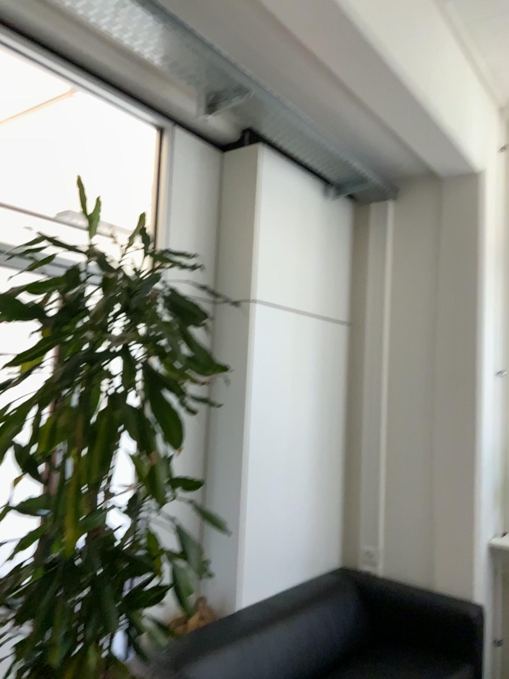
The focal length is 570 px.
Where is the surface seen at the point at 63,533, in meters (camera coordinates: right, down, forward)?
(-0.51, 0.54, 1.52)

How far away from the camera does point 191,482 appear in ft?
5.36

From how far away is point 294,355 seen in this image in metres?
3.24

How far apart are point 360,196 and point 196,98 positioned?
1.44 m

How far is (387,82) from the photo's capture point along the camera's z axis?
2.37 m

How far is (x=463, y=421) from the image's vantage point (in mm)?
3211

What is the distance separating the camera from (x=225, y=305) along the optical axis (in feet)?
9.52

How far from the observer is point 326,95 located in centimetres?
258

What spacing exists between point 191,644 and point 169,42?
2.42 meters

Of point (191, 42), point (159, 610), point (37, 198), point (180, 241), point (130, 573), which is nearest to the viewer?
point (130, 573)

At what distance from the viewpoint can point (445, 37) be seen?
9.27 feet

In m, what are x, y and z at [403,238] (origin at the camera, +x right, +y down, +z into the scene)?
(0.94, -0.59, 3.57)

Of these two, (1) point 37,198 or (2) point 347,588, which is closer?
(2) point 347,588

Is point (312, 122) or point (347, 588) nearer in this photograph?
point (312, 122)

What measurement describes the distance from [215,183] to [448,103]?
128 centimetres

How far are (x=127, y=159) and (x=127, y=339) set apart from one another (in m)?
3.06

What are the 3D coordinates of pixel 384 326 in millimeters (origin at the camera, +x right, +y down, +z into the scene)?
(826, -37, 3582)

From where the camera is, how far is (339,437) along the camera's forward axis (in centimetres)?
359

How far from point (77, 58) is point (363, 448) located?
2623 mm

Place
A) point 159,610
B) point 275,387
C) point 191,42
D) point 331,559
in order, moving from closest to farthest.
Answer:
point 191,42 < point 159,610 < point 275,387 < point 331,559

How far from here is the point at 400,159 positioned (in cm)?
319

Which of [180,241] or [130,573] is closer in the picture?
[130,573]

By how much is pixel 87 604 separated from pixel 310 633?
5.25ft
